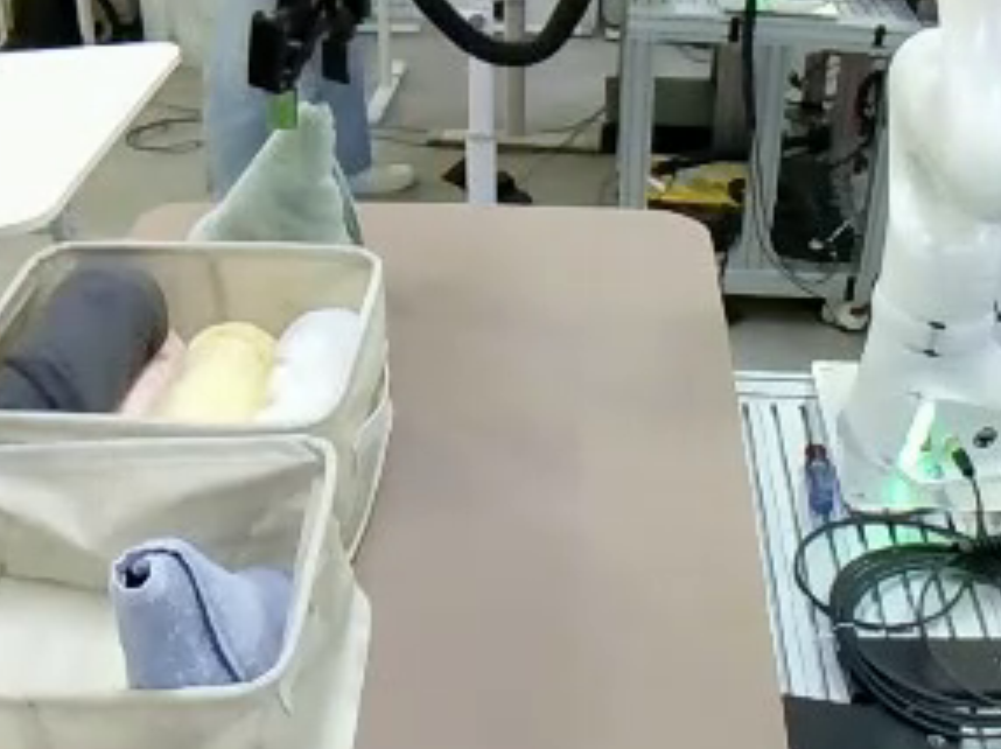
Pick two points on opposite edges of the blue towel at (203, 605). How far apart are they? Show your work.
True span: about 6.7 cm
Edges: (203, 554), (203, 687)
Span in the image = 687 - 554 = 133 px
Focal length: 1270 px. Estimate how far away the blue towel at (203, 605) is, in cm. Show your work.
Depth = focal length * true span / span in the image = 1270 * 6.7 / 133 = 64.0 cm
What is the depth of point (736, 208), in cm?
289.5
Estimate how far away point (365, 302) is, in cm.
88.1
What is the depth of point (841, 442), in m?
1.181
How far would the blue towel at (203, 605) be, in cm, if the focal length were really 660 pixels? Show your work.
Depth = focal length * true span / span in the image = 660 * 6.7 / 133 = 33.2 cm
